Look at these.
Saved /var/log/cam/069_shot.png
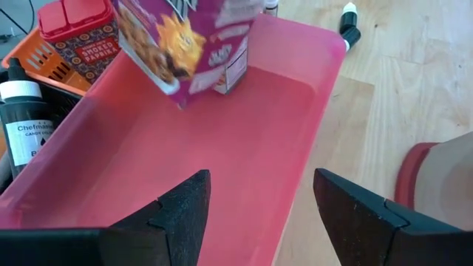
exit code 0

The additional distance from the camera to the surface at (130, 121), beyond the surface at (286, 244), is 5.0 cm.
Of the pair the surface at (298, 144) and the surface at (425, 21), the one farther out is the surface at (425, 21).
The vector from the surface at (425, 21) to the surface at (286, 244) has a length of 31.8 cm.
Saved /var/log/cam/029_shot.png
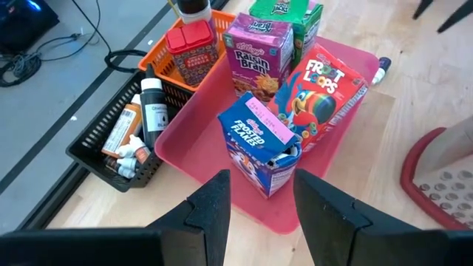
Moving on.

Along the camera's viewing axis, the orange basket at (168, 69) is 40.1 cm out.
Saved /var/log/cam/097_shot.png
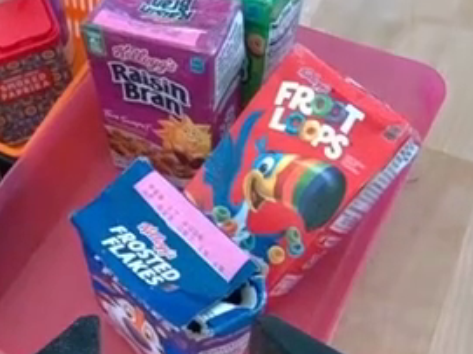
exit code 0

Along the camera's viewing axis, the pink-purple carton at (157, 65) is 28.2 cm out.
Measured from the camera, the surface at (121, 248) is 21.3 cm away.
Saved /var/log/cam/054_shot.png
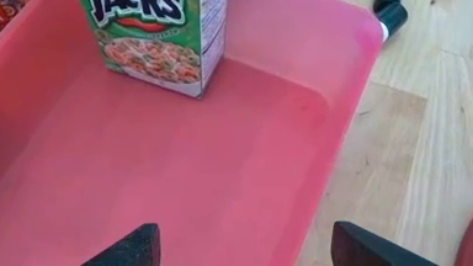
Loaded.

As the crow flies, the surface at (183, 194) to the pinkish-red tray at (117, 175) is 4.3 cm.
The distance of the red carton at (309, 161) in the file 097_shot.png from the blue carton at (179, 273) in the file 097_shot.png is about 10.5 cm.
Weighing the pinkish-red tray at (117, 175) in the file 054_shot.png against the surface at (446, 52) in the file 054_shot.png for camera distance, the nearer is the pinkish-red tray at (117, 175) in the file 054_shot.png.
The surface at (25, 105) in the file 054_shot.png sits 23.7 cm from the camera.
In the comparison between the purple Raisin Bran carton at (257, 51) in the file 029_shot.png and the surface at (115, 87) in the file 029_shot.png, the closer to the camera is the purple Raisin Bran carton at (257, 51) in the file 029_shot.png.
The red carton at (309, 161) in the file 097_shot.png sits 29.0 cm from the camera.
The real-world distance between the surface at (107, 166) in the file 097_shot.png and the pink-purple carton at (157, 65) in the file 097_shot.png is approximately 11.2 cm.
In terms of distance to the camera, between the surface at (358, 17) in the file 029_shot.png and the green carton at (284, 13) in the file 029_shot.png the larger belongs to the surface at (358, 17) in the file 029_shot.png.
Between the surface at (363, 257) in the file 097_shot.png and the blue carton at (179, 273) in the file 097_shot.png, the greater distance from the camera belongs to the surface at (363, 257) in the file 097_shot.png.
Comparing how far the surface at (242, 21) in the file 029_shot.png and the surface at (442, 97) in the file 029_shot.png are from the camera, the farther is the surface at (442, 97) in the file 029_shot.png.
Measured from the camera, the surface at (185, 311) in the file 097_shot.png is 20.3 cm away.
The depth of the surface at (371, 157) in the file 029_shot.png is 31.3 cm.
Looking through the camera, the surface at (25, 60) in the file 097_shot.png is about 33.2 cm away.
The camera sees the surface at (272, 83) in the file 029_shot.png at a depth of 30.3 cm.
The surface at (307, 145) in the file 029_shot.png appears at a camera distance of 28.2 cm.
